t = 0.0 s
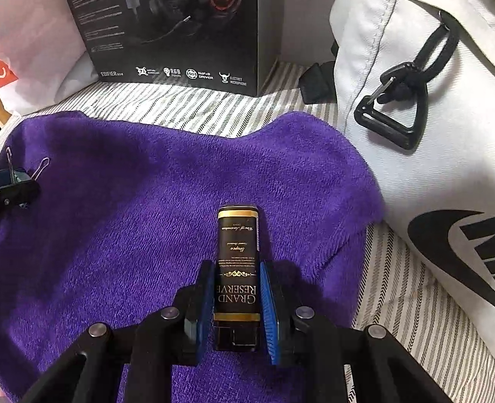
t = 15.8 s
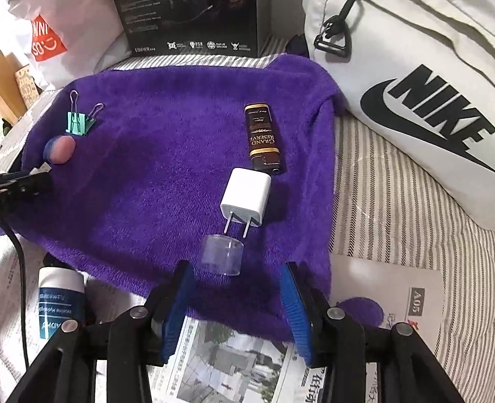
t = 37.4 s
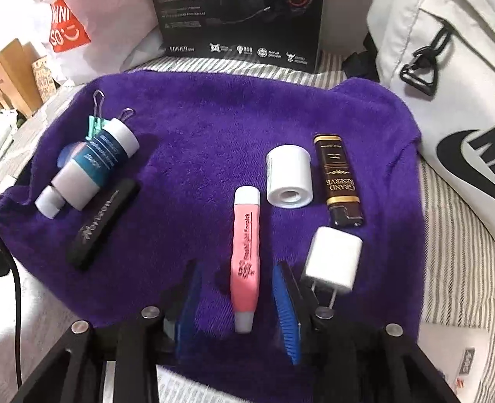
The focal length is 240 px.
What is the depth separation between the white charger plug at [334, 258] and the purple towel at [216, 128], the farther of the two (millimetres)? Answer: 84
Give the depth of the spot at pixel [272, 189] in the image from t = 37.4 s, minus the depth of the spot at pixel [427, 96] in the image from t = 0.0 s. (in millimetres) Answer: 70
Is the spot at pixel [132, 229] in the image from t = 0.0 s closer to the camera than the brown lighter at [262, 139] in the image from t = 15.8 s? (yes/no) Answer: Yes.
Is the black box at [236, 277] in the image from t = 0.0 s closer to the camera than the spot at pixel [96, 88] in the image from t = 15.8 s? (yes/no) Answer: Yes.
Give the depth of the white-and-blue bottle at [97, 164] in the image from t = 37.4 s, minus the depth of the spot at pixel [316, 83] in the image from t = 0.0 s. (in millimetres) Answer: -45
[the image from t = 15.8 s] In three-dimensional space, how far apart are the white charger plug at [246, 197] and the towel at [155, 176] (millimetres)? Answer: 89
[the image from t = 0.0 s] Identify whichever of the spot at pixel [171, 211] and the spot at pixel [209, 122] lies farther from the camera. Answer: spot at pixel [209, 122]
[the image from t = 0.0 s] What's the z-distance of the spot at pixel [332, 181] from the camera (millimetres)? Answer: 115
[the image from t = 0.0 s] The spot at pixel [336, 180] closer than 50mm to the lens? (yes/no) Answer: No.
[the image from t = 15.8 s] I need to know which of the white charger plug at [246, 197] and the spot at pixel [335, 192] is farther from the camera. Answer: spot at pixel [335, 192]
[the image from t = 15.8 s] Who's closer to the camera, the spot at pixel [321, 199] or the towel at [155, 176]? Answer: spot at pixel [321, 199]
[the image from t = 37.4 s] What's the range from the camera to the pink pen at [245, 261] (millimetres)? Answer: 130
